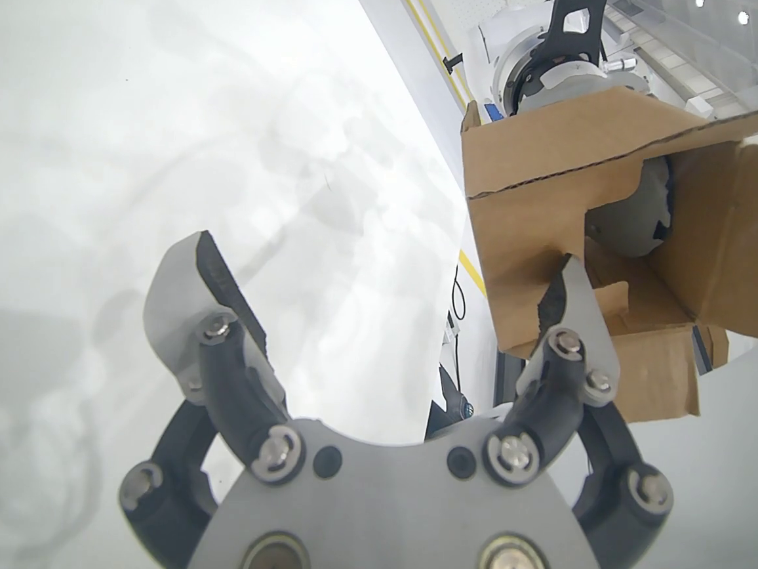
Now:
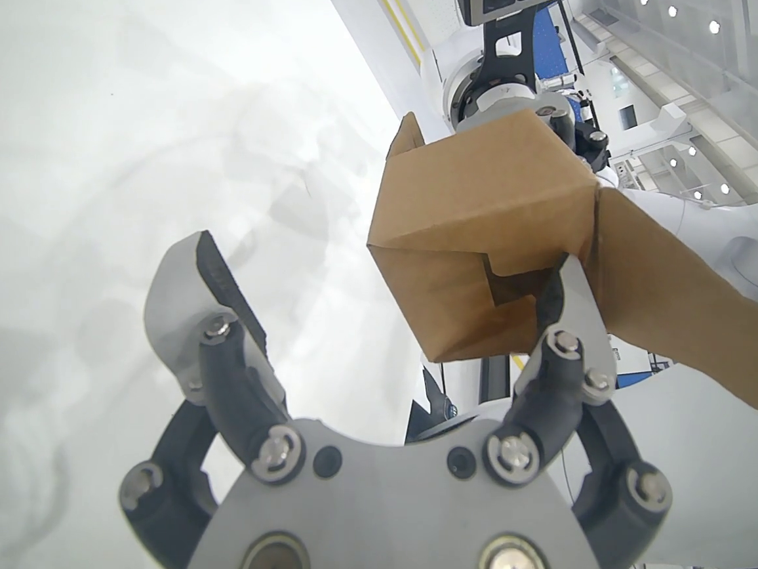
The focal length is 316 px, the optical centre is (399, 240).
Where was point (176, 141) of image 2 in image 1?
[201, 133]
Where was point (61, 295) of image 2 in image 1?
[84, 292]
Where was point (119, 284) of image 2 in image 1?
[144, 281]
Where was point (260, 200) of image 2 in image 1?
[285, 194]
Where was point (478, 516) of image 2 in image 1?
on the gripper
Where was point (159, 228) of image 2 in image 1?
[184, 223]
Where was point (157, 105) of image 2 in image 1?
[182, 95]
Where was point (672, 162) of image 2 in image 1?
hidden
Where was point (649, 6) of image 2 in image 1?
out of view
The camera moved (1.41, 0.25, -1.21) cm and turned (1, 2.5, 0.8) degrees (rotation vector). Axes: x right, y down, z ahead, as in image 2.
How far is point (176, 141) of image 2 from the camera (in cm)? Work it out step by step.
Same point in image 1: (201, 133)
Lens distortion: small
With the camera's turn undone = (201, 133) rotated by (-1, -2.5, -0.8) degrees = (181, 139)
Disparity in x = 181 - 176 = 5 px, too small to triangulate
Depth by eye: about 25.1 cm
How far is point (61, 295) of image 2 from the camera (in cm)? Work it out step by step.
Same point in image 1: (84, 292)
Lens distortion: too large to triangulate
Depth by eye: about 16.7 cm
